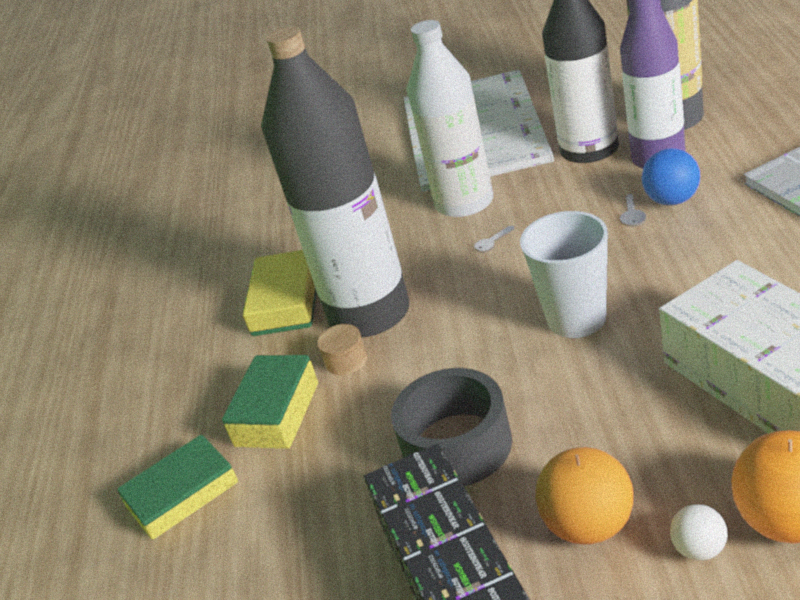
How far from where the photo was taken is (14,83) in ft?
6.03

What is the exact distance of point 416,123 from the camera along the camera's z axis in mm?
1166

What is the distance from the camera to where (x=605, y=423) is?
3.016 ft

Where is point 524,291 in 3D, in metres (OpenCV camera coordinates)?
(0.125, -0.009, 1.085)

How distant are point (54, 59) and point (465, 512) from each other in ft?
4.59

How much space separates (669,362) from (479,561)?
0.976 ft

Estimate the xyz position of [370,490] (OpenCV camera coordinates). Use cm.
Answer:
(-2.3, 14.7, 83.1)

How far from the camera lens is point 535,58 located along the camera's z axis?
1.48 m

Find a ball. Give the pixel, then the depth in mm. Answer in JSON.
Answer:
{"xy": [698, 532], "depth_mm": 768}

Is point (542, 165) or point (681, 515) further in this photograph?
point (542, 165)

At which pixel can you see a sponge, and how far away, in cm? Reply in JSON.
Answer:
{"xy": [270, 401], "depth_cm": 98.2}

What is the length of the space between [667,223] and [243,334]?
0.46 metres

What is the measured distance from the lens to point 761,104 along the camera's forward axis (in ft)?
4.13

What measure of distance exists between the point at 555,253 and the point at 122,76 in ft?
3.28

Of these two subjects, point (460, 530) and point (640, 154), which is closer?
point (460, 530)

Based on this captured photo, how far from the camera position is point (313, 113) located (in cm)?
94.2

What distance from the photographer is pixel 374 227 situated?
102.4 centimetres

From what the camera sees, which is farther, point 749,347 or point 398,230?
point 398,230

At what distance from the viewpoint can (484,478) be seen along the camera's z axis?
900 mm
